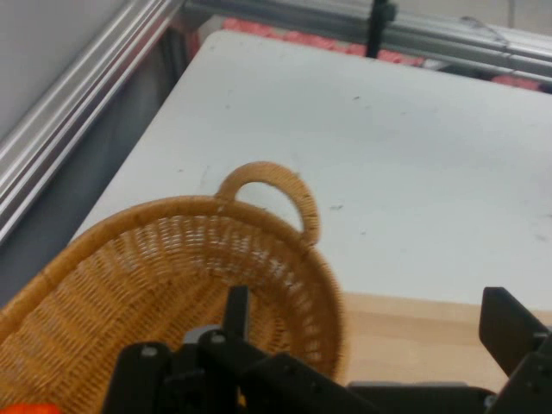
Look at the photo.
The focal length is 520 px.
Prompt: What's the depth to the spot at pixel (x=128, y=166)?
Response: 62.7 cm.

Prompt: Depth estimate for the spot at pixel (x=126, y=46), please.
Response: 78.7 cm.

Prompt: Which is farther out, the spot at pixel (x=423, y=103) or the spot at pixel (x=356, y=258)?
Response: The spot at pixel (x=423, y=103).

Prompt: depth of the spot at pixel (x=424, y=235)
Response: 58.0 cm.

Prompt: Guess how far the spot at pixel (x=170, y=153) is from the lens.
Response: 64.2 cm.

